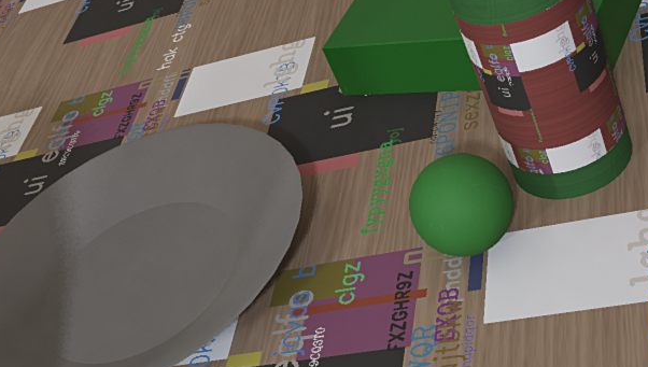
Looking through the camera, pixel (34, 341) is about 21 in away.
Out of the plate at (125, 267) and the ball at (461, 205), the one further from the camera is the plate.
The image puts pixel (126, 355) at a depth of 20 in.
The scene depth at pixel (224, 268) is 21 in.
The image puts pixel (98, 344) at a depth of 20 in.
Looking at pixel (494, 44) and pixel (139, 290), what sits nearer the lens is pixel (494, 44).
